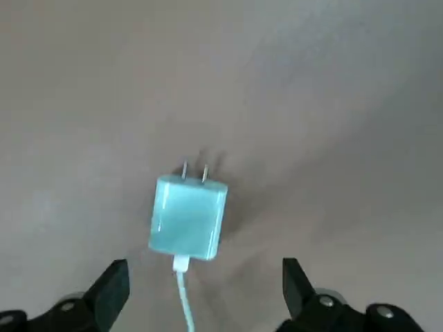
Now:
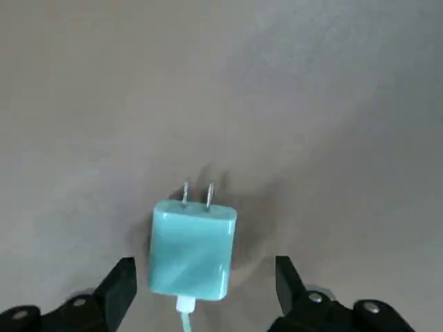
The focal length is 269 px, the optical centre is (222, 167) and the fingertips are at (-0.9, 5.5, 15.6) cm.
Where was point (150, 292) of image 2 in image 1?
[151, 251]
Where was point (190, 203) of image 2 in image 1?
[188, 177]
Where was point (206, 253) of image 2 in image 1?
[200, 217]
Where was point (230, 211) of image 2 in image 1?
[222, 186]
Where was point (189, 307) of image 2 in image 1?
[183, 266]
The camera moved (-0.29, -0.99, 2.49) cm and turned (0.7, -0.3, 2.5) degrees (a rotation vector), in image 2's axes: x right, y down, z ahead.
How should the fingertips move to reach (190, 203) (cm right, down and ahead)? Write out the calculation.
Match in image 1: (188, 177)
Lens distortion: small
With the camera's turn undone = (188, 177) rotated by (-0.7, 0.3, -2.5) degrees = (190, 182)
Parallax in y = 182 − 203 = -21 px
Pixels from centre = 182 − 167 = 15 px
Depth = (focal length × move down − pixels from centre × move ahead) ÷ parallax = (269 × (-0.99) − 15 × 2.49) ÷ (-21) = (-266.31 − 37.35) ÷ (-21) = -303.66 ÷ (-21) = 14.5 cm
Right of the camera = (x − centre x) × depth ÷ focal length = (190 − 222) × 14.5 ÷ 269 = -1.7 cm
Down from the camera = (y − centre y) × depth ÷ focal length = (203 − 167) × 14.5 ÷ 269 = 1.9 cm
Offset = (right, down, depth) − fingertips = (-1.7, 1.9, 14.5) − (-0.9, 5.5, 15.6) = (-0.8, -3.6, -1.1) cm
Is that point where the fingertips would close? no
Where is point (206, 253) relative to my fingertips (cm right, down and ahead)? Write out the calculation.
Match in image 1: (200, 217)
Lens distortion: small
With the camera's turn undone = (200, 217) rotated by (-0.7, 0.3, -2.5) degrees = (204, 221)
Parallax in y = 221 − 253 = -32 px
Pixels from centre = 221 − 167 = 54 px
Depth = (focal length × move down − pixels from centre × move ahead) ÷ parallax = (269 × (-0.99) − 54 × 2.49) ÷ (-32) = (-266.31 − 134.46) ÷ (-32) = -400.77 ÷ (-32) = 12.5 cm
Right of the camera = (x − centre x) × depth ÷ focal length = (206 − 222) × 12.5 ÷ 269 = -0.7 cm
Down from the camera = (y − centre y) × depth ÷ focal length = (253 − 167) × 12.5 ÷ 269 = 4.0 cm
Offset = (right, down, depth) − fingertips = (-0.7, 4.0, 12.5) − (-0.9, 5.5, 15.6) = (0.2, -1.5, -3.1) cm
Is that point where the fingertips would close? maybe
